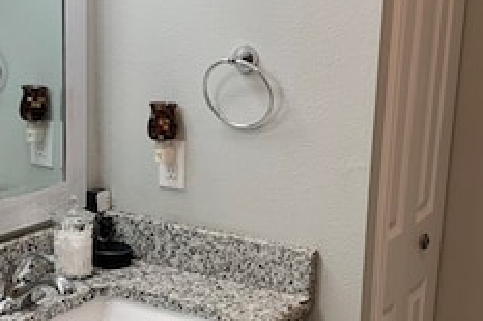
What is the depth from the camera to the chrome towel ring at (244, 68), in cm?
204.3
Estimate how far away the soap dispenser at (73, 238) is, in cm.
211.1
